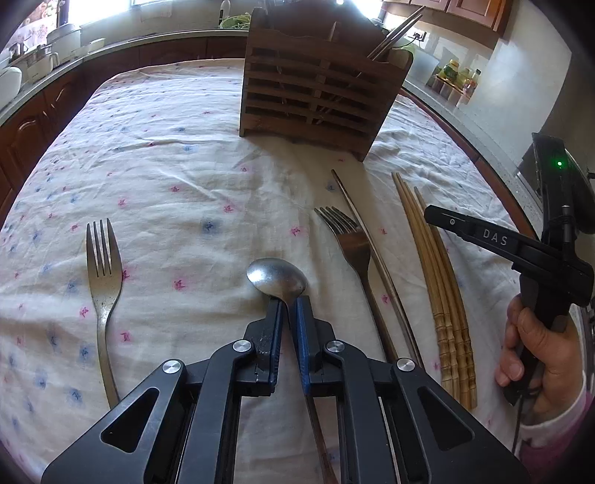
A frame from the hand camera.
Question: I'd like the distance from the camera to the metal spoon near [277, 277]. Give it in inches. Answer in JSON.
Answer: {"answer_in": 5.0}

Question: Can you tell me whether the fork near [353, 246] or point [379, 356] is closer to the camera? Answer in JSON.
Answer: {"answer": "point [379, 356]"}

Question: At what distance from the camera does point [170, 252] appear, in inches? Answer in JSON.
Answer: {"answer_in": 5.2}

Question: Point [307, 174] is how far from the camera, in inches? Answer in JSON.
Answer: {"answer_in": 7.8}

Question: For my depth test, please say which of point [186, 287] and point [252, 70] is the farther object. Answer in JSON.
Answer: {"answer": "point [252, 70]"}

Question: Estimate the distance from the camera to point [93, 238]. Give it in inches. Answer in JSON.
Answer: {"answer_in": 4.5}

Question: Quick check: how far is the fork near [353, 246] from the metal spoon near [277, 277], in inches? Answer in JSON.
Answer: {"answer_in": 2.3}

